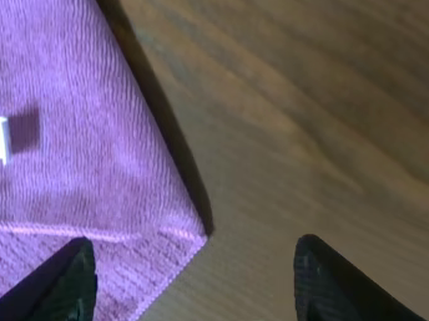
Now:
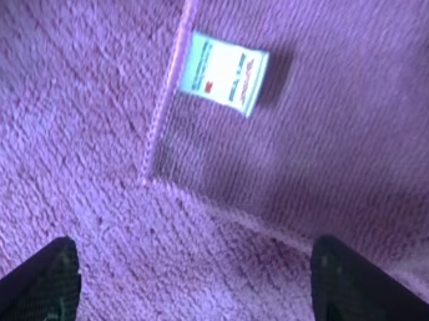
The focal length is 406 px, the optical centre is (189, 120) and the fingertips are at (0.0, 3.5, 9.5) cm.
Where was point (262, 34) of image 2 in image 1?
[15, 103]
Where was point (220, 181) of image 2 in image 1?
[24, 209]
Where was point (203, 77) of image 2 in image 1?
out of view
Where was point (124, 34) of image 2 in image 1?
out of view
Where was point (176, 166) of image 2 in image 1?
out of view
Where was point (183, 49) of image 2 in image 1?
out of view
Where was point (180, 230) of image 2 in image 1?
[17, 251]
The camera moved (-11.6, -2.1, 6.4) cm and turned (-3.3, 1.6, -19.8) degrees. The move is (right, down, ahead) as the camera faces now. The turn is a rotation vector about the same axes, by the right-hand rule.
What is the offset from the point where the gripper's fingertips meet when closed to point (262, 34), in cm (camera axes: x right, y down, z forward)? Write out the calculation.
Same point in image 1: (15, 103)
Lens distortion: small
With the camera's turn undone = (15, 103) rotated by (3.3, -1.6, 19.8) degrees = (21, 18)
Shift in x = 21 - 262 = -241 px
Pixels from centre = 21 - 189 = -168 px
Depth = (focal length · move right - pixels from centre · move ahead) / shift = (406 · (-11.6) - (-168) · 6.4) / (-241) = (-4709.6 - (-1075.2)) / (-241) = -3634.4 / (-241) = 15.1 cm
Right of the camera = (x - centre x) · depth / focal length = (262 - 189) · 15.1 / 406 = 2.7 cm
Down from the camera = (y - centre y) · depth / focal length = (34 - 120) · 15.1 / 406 = -3.2 cm
Offset = (right, down, depth) - fingertips = (2.7, -3.2, 15.1) - (0.0, 3.5, 9.5) = (2.7, -6.7, 5.6) cm
Between the fingers? no
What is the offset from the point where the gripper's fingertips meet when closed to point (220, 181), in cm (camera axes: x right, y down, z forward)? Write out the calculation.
Same point in image 1: (24, 209)
Lens distortion: small
With the camera's turn undone = (24, 209) rotated by (3.3, -1.6, 19.8) degrees = (-5, 123)
Shift in x = -5 - 220 = -225 px
Pixels from centre = -5 - 189 = -194 px
Depth = (focal length · move right - pixels from centre · move ahead) / shift = (406 · (-11.6) - (-194) · 6.4) / (-225) = (-4709.6 - (-1241.6)) / (-225) = -3468 / (-225) = 15.4 cm
Right of the camera = (x - centre x) · depth / focal length = (220 - 189) · 15.4 / 406 = 1.2 cm
Down from the camera = (y - centre y) · depth / focal length = (181 - 120) · 15.4 / 406 = 2.3 cm
Offset = (right, down, depth) - fingertips = (1.2, 2.3, 15.4) - (0.0, 3.5, 9.5) = (1.2, -1.2, 5.9) cm
Between the fingers? no
